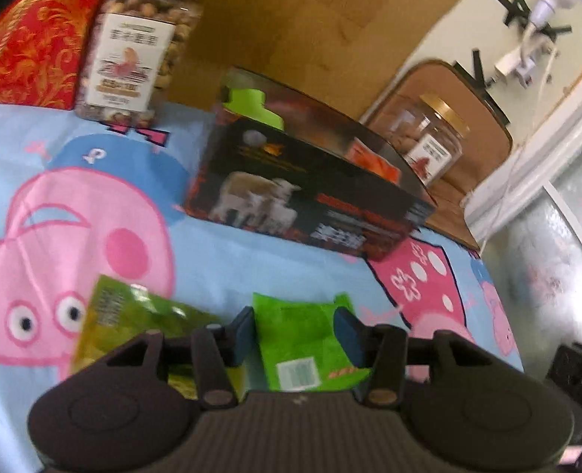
How far back from the lens is point <495, 68>? Use centimeters. Answer in JSON.
Answer:
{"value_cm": 31.4}
I'm wondering how far point <492, 265> is from point <455, 155>. Use centimeters. Answer in JSON.
Answer:
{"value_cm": 35.8}
Looking at this photo, what's the depth of point <492, 265>? Use centimeters. Answer in JSON.
Answer:
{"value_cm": 52.6}
Find the distance between point <450, 219> and the camera. Use centimeters. Answer in JSON.
Answer:
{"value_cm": 50.2}
Does point <395, 51> appear closer to the camera than point <147, 260> in this picture? Answer in JSON.
Answer:
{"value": false}
From the camera, how far is point <455, 155>? Use centimeters. Answer in JSON.
Answer:
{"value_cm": 33.4}
Camera distance of point <324, 333>? Use centimeters. Answer in JSON.
Answer:
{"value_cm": 14.6}
